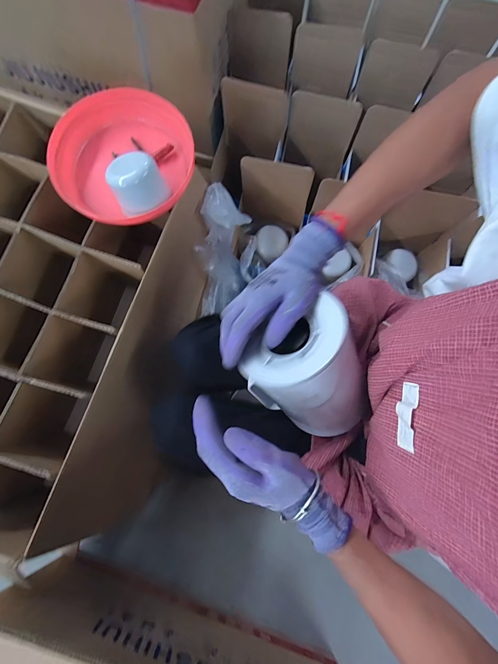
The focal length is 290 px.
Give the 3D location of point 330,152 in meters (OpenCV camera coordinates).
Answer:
(0.184, -0.405, 0.664)

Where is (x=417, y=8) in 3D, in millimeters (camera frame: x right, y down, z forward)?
(355, -681, 618)

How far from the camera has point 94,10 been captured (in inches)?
21.82

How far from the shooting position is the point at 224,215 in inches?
22.39

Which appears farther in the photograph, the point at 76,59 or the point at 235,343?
the point at 76,59

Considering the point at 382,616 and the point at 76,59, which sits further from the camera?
the point at 76,59

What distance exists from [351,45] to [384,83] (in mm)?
111

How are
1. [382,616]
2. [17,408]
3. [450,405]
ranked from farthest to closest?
[17,408], [382,616], [450,405]

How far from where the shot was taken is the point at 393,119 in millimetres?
547

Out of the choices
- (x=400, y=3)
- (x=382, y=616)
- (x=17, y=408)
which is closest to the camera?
(x=382, y=616)

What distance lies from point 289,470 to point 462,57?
0.822 metres

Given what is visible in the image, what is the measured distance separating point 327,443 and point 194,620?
1.985 ft

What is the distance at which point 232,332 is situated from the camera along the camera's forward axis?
323 mm

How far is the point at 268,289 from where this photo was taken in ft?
1.035

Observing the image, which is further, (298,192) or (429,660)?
(298,192)

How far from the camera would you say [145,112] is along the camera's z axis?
1.676 feet

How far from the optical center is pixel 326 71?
2.083ft

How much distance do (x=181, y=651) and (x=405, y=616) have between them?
0.520 metres

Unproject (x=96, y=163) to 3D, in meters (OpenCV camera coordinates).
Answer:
(-0.267, -0.295, 0.513)

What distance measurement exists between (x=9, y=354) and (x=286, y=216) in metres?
0.625

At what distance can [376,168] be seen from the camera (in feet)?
0.991

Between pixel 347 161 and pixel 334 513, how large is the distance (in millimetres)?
689

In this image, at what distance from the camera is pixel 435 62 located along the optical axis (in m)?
0.590
